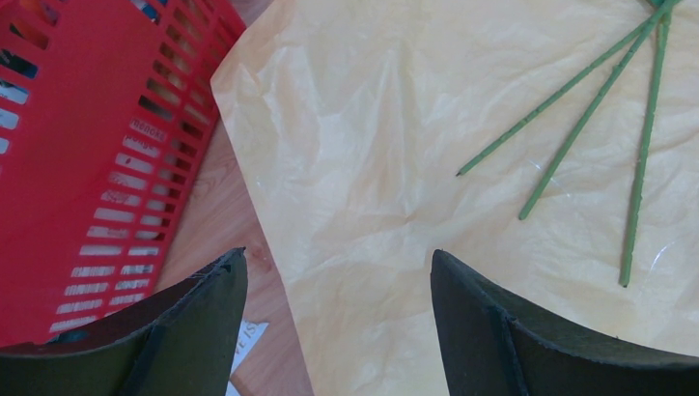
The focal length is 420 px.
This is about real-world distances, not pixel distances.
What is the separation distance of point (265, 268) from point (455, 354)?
0.28 m

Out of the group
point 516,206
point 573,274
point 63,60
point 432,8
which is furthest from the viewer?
point 432,8

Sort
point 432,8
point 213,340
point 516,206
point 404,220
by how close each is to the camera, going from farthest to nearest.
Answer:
point 432,8
point 404,220
point 516,206
point 213,340

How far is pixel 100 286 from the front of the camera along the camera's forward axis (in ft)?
1.10

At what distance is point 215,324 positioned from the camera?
10.8 cm

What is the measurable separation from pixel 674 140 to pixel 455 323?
10.93 inches

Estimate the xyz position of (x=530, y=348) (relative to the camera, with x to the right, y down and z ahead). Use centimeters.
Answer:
(3.1, 2.6, 7.1)

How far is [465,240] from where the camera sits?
1.070ft

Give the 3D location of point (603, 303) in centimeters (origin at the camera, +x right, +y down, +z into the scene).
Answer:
(17.6, 7.3, 28.8)

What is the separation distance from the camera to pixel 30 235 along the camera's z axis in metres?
0.26

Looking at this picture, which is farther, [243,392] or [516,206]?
[243,392]

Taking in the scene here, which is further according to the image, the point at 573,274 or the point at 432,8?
the point at 432,8

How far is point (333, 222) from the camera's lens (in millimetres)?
360

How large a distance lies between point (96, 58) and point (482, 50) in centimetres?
28.9

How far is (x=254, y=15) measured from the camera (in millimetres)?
433

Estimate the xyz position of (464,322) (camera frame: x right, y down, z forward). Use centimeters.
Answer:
(3.0, 3.2, 10.8)

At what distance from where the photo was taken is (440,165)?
342 millimetres

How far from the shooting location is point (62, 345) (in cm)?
6.6

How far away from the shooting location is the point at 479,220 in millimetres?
326

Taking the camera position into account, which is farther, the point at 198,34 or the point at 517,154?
the point at 198,34

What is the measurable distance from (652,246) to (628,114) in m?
0.10

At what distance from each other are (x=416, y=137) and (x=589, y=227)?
0.479 ft

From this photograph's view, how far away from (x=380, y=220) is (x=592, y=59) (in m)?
0.20
